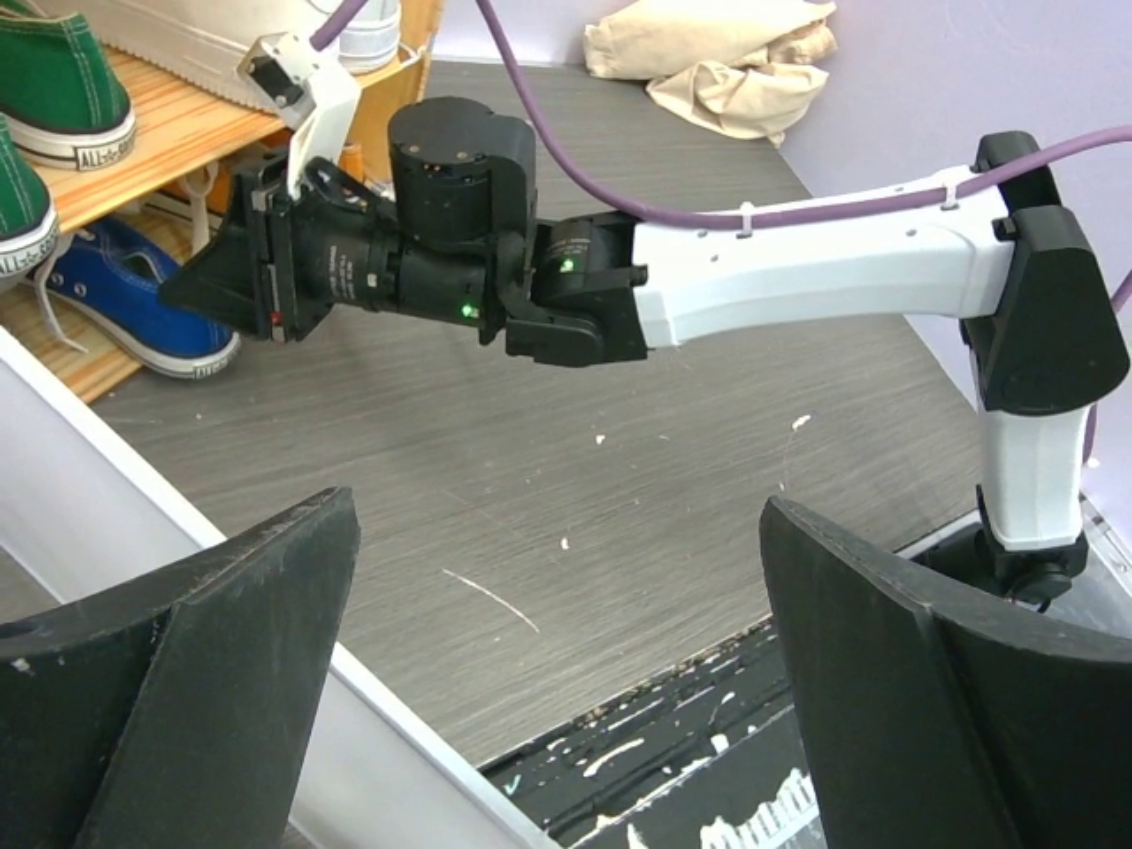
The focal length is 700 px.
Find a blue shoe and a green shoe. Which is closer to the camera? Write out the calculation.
Blue shoe: pixel (112, 269), depth ~ 42.9 cm
Green shoe: pixel (64, 101), depth ~ 34.3 cm
Depths: 34.3 < 42.9
Closer: green shoe
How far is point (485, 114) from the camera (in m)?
0.33
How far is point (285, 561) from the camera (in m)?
0.11
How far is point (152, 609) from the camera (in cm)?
8.2
